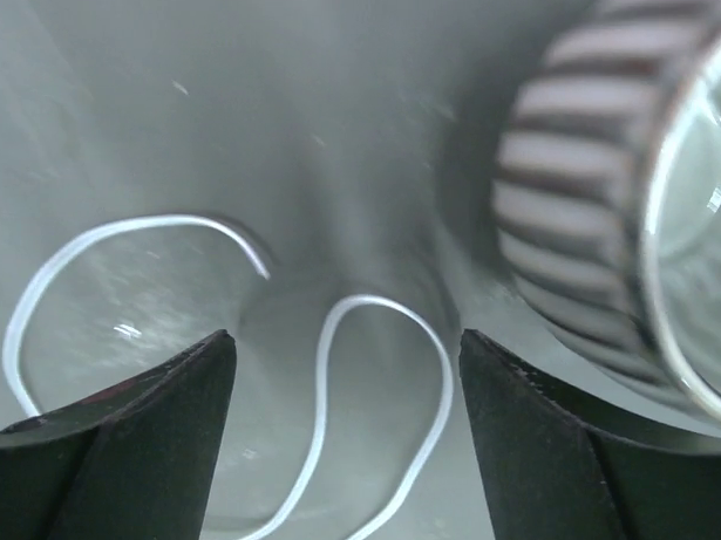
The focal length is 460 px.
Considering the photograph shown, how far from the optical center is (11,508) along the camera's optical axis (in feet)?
0.173

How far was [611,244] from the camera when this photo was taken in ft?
0.247

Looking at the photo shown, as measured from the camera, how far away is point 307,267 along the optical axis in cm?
15.0

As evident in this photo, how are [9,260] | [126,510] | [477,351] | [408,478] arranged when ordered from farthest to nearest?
1. [408,478]
2. [9,260]
3. [477,351]
4. [126,510]

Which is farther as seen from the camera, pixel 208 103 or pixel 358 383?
pixel 358 383

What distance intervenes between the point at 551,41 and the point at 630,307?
93 mm

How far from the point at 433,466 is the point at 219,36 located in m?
0.161

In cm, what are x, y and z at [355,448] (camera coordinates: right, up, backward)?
(-0.2, -6.6, -16.8)

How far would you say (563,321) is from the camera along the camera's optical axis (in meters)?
0.101

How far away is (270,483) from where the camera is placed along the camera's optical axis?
0.564ft

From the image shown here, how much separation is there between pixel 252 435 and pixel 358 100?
4.77 inches

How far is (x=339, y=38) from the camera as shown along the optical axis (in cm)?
13.3

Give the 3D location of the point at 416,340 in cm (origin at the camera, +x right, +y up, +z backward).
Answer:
(1.9, -2.4, -15.7)

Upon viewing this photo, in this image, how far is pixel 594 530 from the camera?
6.7 centimetres

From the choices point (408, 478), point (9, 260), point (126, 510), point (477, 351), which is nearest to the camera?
point (126, 510)

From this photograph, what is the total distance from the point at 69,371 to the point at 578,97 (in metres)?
0.175

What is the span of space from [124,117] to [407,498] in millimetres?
165

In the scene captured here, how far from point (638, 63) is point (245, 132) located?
0.340ft

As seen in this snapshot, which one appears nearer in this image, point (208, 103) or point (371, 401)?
point (208, 103)

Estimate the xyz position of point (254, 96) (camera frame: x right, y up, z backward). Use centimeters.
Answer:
(-3.1, 5.2, -13.7)

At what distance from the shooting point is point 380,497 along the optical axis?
6.84 inches

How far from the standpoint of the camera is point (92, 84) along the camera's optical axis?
136mm
